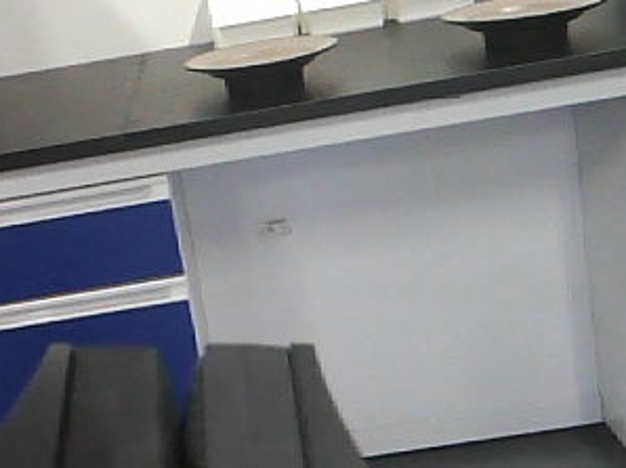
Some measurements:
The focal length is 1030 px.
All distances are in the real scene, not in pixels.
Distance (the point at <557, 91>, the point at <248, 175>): 0.6 metres.
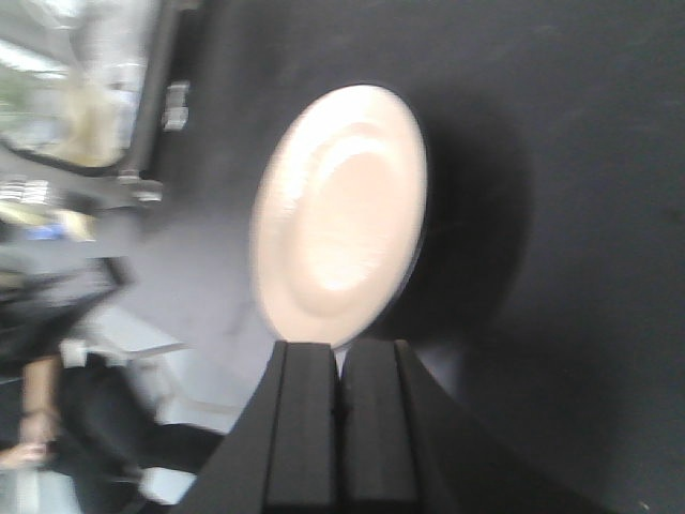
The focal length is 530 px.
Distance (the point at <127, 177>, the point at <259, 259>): 0.4 metres.
